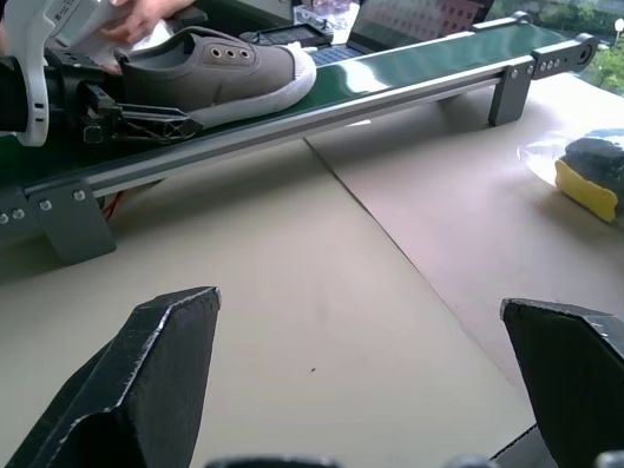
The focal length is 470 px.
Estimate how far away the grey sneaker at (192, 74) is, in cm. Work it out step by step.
Actual span: about 14.5 cm
Edge pixels: (118, 59), (300, 97)
Span in the image = sqrt((300 - 118)^2 + (97 - 59)^2) = 186 px
Distance from the camera = focal length * actual span / span in the image = 470 * 14.5 / 186 = 36.6 cm
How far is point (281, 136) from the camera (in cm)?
40.6
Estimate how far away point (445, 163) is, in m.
0.48
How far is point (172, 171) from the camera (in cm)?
36.7
